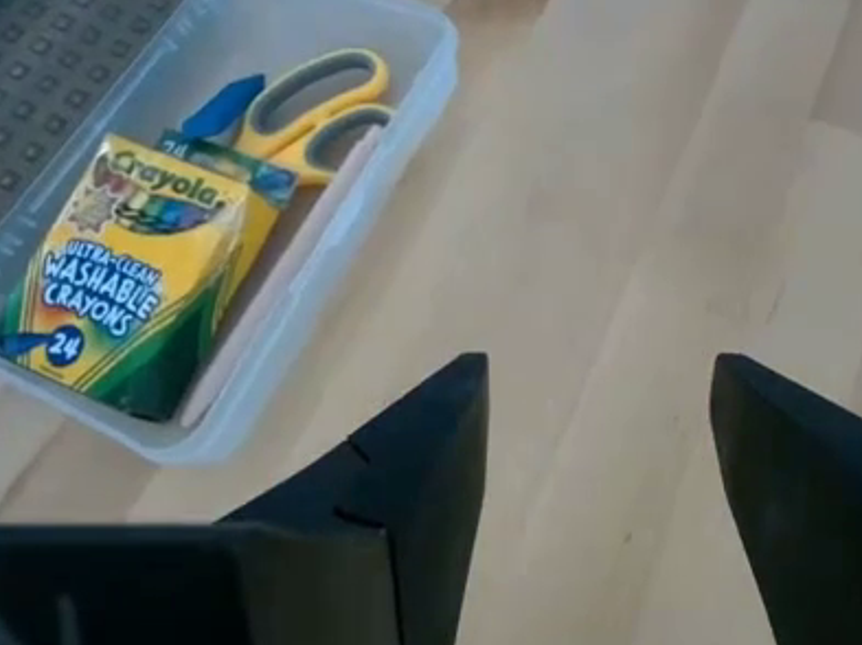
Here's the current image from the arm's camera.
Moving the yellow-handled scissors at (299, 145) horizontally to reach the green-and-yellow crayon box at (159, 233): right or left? Left
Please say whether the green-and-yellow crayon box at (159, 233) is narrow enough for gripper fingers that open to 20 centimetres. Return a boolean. True
